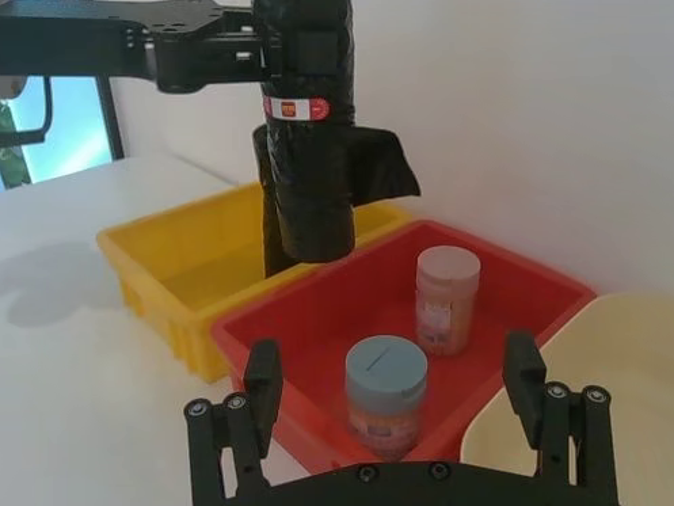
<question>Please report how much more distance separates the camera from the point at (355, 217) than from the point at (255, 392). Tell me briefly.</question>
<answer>0.399 meters more distance.</answer>
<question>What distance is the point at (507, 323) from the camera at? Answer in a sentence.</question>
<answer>The depth is 0.461 meters.</answer>
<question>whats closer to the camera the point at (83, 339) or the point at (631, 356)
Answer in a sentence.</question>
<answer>It looks like the point at (631, 356) is nearer.</answer>
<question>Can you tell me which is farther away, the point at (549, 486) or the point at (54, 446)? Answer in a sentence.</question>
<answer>The point at (54, 446) is farther.</answer>
